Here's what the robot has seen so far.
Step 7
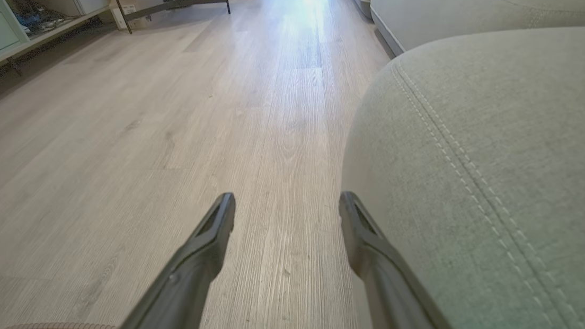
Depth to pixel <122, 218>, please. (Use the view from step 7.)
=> Approx. 22.9 inches.
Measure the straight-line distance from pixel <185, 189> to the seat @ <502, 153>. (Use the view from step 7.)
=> Approx. 24.4 inches.
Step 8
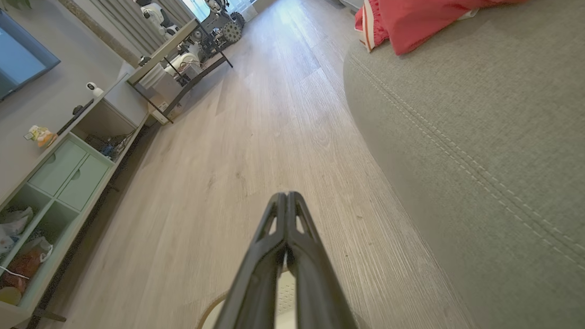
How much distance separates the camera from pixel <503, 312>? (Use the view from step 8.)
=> Approx. 7.3 inches.
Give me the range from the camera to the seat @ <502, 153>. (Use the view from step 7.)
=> Approx. 5.7 inches.
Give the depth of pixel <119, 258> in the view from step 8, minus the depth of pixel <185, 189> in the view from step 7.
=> 23.3 inches.
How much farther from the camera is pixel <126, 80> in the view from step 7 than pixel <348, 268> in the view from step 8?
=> 24.1 inches.
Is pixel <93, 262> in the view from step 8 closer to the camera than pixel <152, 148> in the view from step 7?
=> No.
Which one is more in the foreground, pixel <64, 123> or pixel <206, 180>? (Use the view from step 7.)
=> Pixel <206, 180>.
